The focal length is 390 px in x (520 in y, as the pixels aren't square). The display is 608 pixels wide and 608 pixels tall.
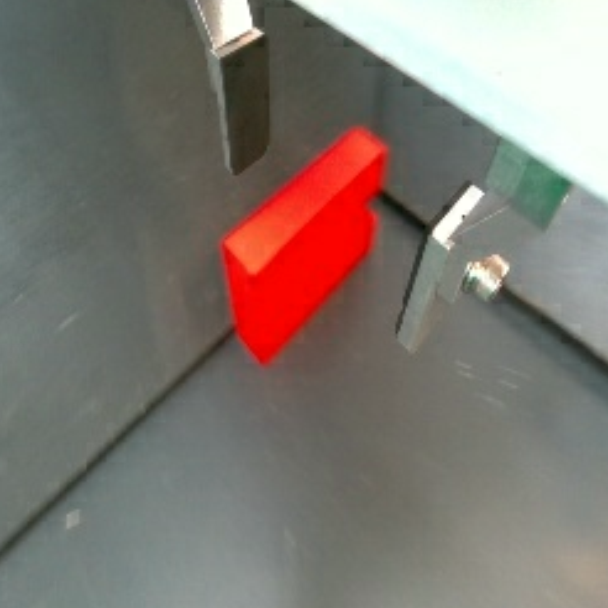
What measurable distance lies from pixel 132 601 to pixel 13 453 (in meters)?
0.07

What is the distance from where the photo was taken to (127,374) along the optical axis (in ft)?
0.66

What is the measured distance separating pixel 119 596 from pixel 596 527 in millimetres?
225

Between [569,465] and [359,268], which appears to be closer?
[569,465]

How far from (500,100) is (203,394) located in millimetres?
187

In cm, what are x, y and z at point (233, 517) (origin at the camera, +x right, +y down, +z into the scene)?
(-3.4, 7.9, 18.8)

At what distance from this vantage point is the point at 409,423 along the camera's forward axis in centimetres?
21.1

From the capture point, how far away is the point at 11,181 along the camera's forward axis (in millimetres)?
172

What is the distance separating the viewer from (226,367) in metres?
0.23

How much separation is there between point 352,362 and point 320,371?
20 millimetres

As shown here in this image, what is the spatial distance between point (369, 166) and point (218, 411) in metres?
0.13

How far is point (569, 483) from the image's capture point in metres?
0.20

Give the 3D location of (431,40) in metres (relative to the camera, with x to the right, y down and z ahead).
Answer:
(0.024, -0.038, 0.075)

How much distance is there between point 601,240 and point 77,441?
29.3cm

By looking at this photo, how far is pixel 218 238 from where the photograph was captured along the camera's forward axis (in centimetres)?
22.5

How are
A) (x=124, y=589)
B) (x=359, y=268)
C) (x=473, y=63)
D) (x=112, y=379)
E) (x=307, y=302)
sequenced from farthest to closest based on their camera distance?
(x=359, y=268) > (x=307, y=302) > (x=112, y=379) > (x=124, y=589) > (x=473, y=63)

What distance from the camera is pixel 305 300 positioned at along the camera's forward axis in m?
0.23

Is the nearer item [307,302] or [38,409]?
[38,409]

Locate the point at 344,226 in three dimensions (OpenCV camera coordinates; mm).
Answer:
(24, -34, 227)

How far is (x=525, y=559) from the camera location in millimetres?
180

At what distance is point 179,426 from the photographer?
8.23 inches

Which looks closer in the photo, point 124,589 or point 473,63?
point 473,63

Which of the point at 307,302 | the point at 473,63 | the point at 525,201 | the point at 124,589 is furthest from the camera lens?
the point at 307,302
